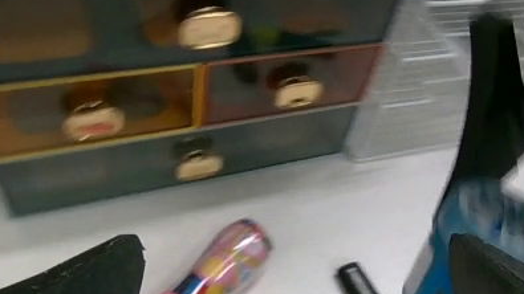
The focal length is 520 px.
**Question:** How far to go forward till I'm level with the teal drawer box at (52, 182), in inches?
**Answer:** 7.7 in.

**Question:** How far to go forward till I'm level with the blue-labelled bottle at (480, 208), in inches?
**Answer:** 3.0 in.

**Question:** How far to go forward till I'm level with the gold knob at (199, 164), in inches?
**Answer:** 9.2 in.

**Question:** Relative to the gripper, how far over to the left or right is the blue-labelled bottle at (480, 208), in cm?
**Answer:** Right: 9.2 cm.

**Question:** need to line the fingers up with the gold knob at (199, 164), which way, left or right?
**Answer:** Left.

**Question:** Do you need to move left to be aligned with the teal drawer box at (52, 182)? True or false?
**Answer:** True.

